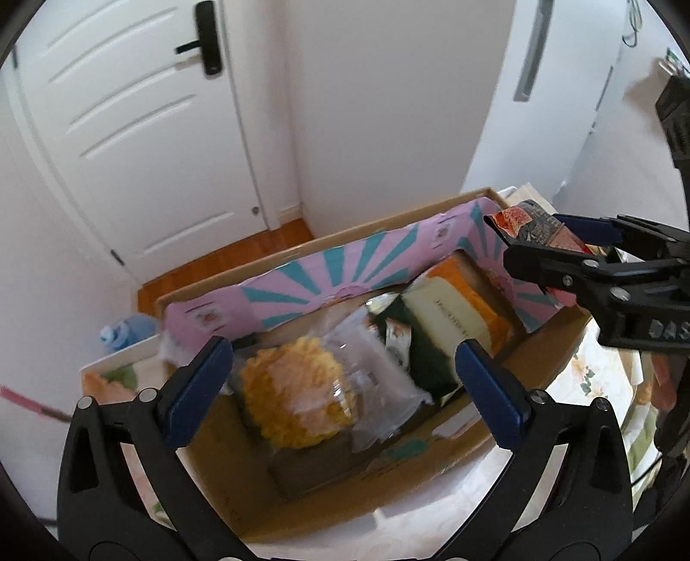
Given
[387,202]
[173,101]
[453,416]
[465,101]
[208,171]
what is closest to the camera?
[453,416]

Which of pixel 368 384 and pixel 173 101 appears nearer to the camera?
pixel 368 384

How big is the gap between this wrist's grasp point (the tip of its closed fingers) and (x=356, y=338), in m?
0.086

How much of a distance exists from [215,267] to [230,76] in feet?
2.802

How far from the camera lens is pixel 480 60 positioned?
0.206 metres

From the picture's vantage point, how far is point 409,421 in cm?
18.7

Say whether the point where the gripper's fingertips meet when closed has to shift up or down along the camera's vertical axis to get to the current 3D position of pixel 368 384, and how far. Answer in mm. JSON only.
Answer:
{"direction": "down", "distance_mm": 52}

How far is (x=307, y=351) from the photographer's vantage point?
0.603ft

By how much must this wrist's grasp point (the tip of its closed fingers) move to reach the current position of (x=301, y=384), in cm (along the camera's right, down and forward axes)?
(-3.1, 5.1, 4.3)

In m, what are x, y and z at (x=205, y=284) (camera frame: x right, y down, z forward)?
(-0.097, 0.015, 0.167)

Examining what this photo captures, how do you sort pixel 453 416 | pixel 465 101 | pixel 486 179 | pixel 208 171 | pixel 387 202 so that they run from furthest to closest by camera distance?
pixel 208 171
pixel 387 202
pixel 486 179
pixel 465 101
pixel 453 416

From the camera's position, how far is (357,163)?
0.597 meters

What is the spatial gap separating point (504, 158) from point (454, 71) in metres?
0.162

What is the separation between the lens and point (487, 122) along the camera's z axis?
251mm

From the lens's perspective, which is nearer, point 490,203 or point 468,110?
point 490,203

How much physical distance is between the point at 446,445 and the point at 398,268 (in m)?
0.165

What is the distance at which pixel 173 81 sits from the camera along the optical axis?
560 mm

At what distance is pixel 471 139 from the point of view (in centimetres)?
28.3

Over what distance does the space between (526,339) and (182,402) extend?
0.295 meters

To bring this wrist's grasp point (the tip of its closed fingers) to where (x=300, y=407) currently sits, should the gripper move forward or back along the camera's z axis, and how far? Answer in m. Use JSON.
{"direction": "forward", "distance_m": 0.035}

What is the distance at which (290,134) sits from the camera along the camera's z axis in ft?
3.169

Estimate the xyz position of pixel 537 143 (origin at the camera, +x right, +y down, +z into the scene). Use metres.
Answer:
(0.361, -0.225, 0.364)

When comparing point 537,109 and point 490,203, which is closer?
point 490,203

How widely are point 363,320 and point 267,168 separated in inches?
38.88

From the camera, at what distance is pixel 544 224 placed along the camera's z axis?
127 millimetres

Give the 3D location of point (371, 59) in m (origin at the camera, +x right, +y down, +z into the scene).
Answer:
(0.045, -0.360, 0.368)

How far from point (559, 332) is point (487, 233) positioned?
0.424 ft
